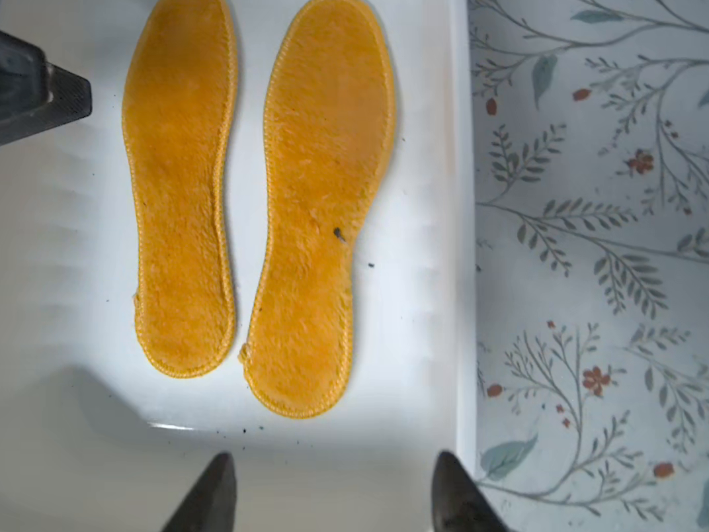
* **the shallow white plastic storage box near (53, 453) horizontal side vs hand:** Left.
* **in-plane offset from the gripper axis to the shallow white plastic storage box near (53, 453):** 14.7 centimetres left, 11.0 centimetres down.
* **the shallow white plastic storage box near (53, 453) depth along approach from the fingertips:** 9.0 centimetres.
